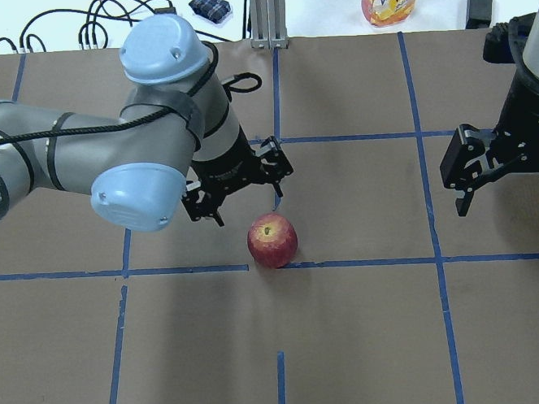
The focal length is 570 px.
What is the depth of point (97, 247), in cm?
91.4
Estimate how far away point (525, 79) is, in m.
0.466
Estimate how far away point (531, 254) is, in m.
0.869
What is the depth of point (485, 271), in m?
0.862
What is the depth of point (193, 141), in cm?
53.6
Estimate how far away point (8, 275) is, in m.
0.903
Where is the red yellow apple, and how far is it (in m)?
(272, 237), 0.840 m
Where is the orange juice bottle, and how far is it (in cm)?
(383, 4), 114.5 cm
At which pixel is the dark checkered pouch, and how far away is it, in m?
(214, 9), 1.210 m
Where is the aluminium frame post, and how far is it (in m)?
(267, 1), 0.974 m
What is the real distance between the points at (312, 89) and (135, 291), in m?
0.488
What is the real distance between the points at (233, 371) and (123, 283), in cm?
23.0
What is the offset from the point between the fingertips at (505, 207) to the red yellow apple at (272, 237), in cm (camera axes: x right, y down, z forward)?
-24.1, 1.5, 24.5
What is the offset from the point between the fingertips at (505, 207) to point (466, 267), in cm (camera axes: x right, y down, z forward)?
5.4, 6.0, 27.1
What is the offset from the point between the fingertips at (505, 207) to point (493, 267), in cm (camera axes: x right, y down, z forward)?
9.4, 5.8, 26.9
